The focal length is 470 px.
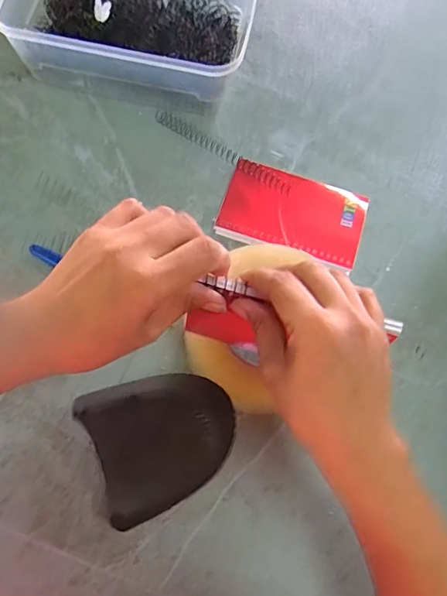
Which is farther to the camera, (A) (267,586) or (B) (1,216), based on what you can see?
(B) (1,216)

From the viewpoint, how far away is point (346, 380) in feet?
0.770

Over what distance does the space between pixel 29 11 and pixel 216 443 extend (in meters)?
0.467

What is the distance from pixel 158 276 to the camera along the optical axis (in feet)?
0.785

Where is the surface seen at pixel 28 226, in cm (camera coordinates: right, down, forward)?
(-17.9, -6.6, 43.3)

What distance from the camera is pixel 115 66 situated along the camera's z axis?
43.1cm

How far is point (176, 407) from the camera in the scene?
338mm

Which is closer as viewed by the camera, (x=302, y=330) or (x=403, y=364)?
(x=302, y=330)

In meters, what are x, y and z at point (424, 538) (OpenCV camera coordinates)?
(0.105, 0.125, 0.246)

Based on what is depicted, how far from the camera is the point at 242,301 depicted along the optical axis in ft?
0.941

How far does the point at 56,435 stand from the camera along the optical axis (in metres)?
0.373

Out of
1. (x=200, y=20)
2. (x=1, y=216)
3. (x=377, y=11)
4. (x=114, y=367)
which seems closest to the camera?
(x=114, y=367)

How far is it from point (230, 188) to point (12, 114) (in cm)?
23.2

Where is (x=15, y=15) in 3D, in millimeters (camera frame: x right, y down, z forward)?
(-206, -280, 467)

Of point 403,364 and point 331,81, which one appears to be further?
point 331,81

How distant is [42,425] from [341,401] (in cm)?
25.0

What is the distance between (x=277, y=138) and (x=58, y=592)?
443 millimetres

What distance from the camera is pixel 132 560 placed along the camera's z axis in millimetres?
349

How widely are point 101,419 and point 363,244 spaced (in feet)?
0.930

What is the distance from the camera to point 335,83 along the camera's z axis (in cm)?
51.9

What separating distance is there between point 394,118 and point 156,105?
0.839 feet

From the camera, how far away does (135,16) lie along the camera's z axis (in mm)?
464

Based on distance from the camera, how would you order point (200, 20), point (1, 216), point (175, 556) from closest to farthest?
point (175, 556)
point (1, 216)
point (200, 20)
